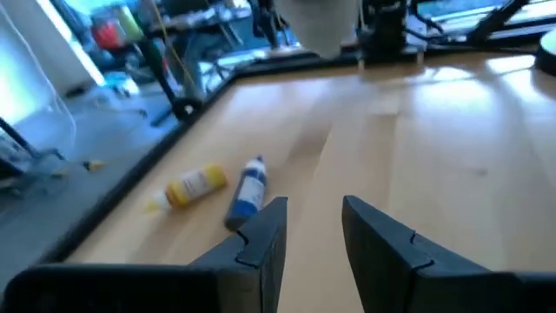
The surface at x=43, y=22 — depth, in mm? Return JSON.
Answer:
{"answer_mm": 3799}
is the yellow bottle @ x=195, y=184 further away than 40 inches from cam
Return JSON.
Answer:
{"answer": false}
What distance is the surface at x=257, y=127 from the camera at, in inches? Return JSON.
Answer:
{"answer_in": 19.8}
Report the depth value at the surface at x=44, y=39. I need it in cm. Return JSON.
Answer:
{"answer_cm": 387.2}
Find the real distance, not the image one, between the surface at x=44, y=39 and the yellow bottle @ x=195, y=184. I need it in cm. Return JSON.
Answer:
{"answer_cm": 501.2}
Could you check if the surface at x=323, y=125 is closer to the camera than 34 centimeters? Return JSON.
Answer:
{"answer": false}
